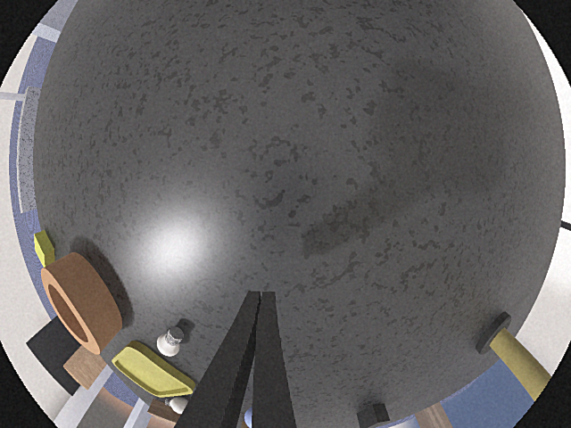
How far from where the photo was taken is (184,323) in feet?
0.438

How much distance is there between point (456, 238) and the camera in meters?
0.116

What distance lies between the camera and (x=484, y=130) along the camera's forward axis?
0.094 meters

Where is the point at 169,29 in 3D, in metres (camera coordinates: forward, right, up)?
(0.080, -0.088, 0.140)

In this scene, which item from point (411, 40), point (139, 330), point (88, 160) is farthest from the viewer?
point (139, 330)

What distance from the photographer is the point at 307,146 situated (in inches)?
4.06

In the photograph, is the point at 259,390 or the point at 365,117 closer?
the point at 259,390

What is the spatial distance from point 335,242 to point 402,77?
0.122 m

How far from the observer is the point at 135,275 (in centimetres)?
12.4

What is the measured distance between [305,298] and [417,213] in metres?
0.096

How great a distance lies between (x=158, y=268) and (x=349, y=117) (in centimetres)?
16.7

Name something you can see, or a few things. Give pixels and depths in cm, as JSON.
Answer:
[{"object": "bulb", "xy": [170, 341], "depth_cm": 11.9}, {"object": "block", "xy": [373, 412], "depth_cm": 16.6}, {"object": "tray", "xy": [151, 372], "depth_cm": 16.0}]

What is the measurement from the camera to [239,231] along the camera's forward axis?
114 mm

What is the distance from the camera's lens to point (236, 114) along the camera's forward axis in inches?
3.89

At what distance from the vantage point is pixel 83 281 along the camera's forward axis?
10.5cm

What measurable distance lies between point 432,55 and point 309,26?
9.9 centimetres

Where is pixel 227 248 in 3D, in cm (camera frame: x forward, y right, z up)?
(11.7, -3.7, -2.2)
